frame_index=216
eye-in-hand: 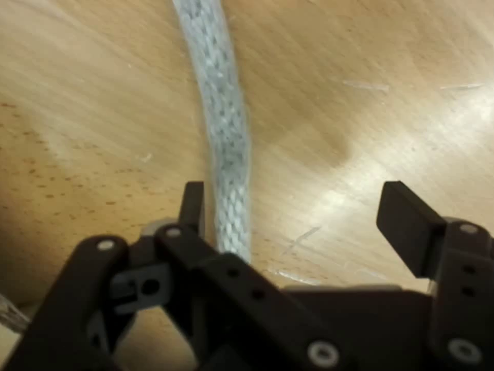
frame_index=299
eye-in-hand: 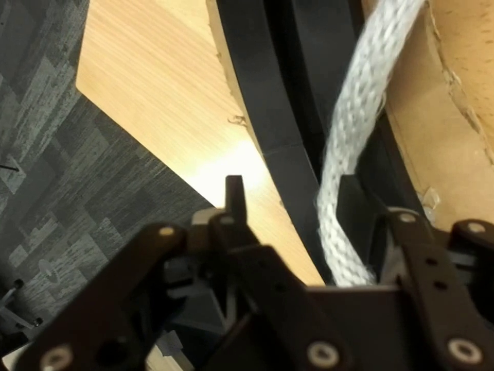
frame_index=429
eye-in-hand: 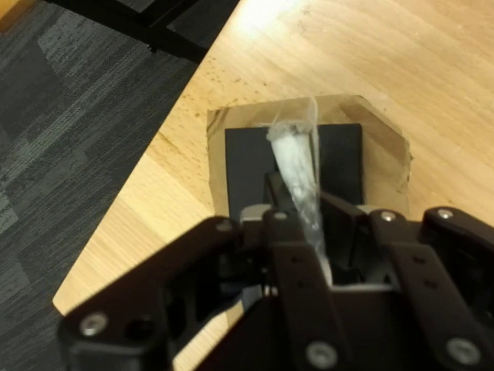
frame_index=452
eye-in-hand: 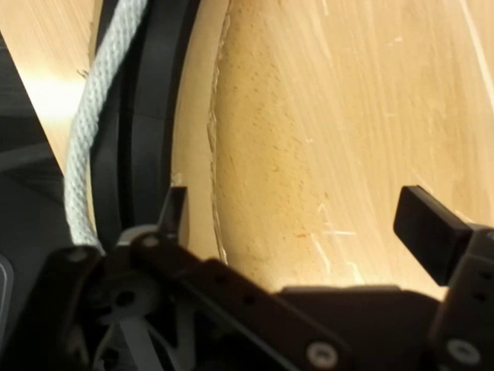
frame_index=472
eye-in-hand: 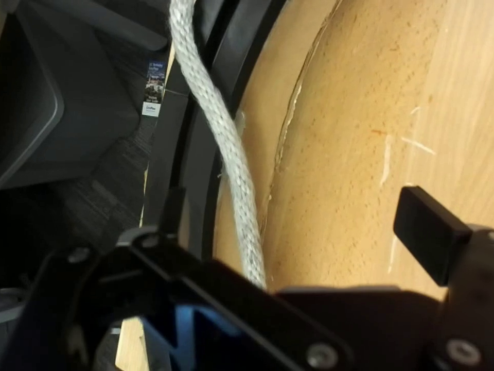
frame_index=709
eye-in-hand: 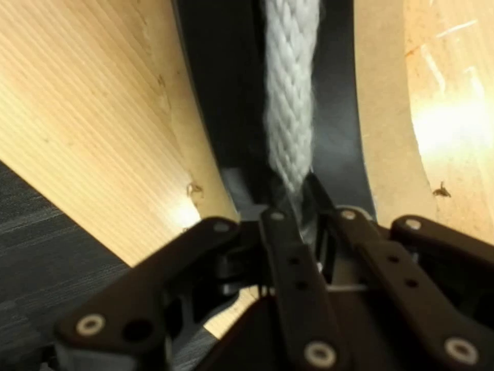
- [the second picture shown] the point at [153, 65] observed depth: 0.313 metres.
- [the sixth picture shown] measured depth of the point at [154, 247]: 0.254 metres.
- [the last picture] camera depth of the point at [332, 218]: 0.129 metres.
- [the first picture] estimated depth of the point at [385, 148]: 0.181 metres.
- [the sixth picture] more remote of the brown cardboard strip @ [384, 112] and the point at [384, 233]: The brown cardboard strip @ [384, 112].
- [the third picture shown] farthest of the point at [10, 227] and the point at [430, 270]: The point at [10, 227].
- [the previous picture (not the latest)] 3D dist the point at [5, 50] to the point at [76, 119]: 0.310 metres.
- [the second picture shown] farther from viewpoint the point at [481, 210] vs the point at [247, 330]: The point at [481, 210].
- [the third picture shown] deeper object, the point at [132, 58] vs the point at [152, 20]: The point at [132, 58].
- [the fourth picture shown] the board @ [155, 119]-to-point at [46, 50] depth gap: 0.091 metres.
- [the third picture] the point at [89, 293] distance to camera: 0.314 metres.
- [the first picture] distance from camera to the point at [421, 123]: 0.177 metres.
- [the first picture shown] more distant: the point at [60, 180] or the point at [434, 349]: The point at [60, 180].
